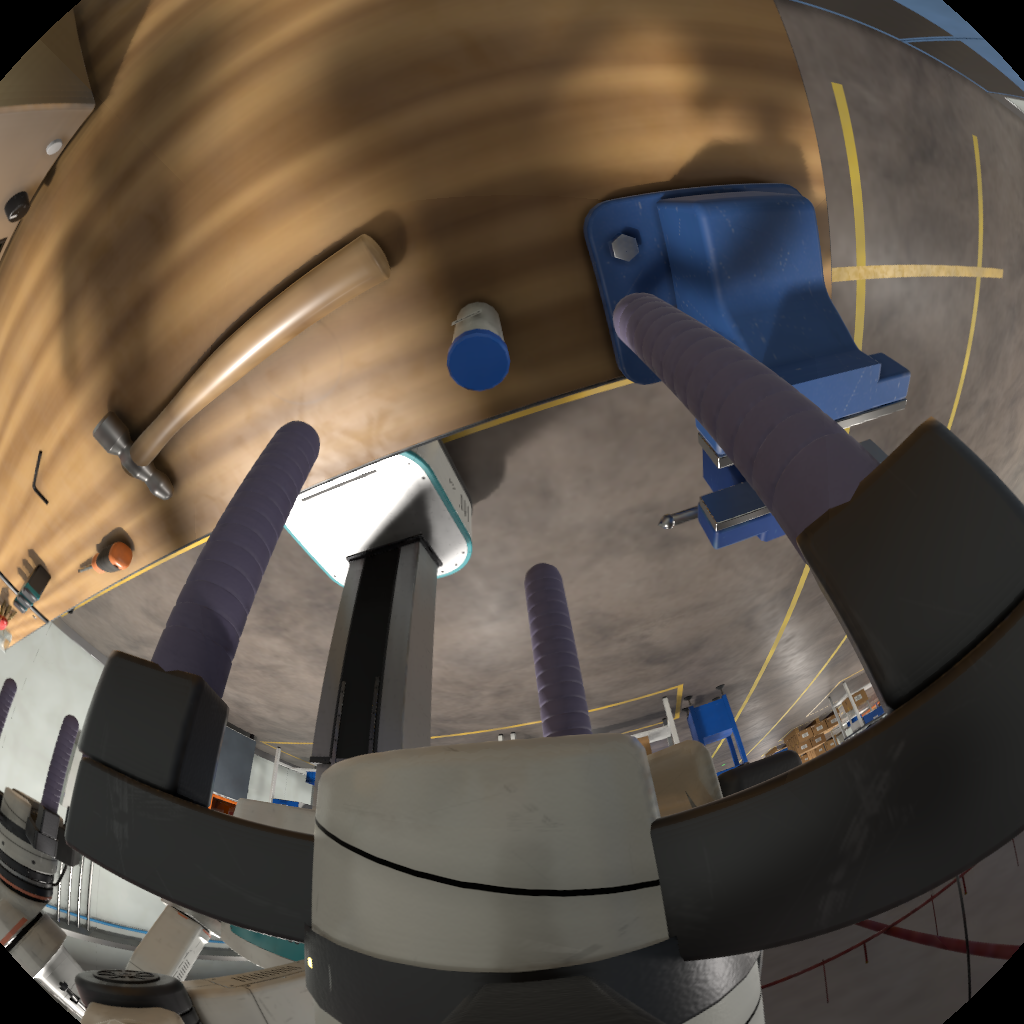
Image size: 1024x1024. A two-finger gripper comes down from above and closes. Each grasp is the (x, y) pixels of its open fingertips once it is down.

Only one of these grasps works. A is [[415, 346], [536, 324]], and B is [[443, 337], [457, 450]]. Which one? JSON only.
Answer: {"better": "A", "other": "finger_hits_object"}

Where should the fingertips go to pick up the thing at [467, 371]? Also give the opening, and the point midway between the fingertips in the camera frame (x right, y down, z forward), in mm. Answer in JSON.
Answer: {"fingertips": [[429, 344], [523, 343]], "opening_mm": 50, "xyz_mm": [-19, -90, 201]}

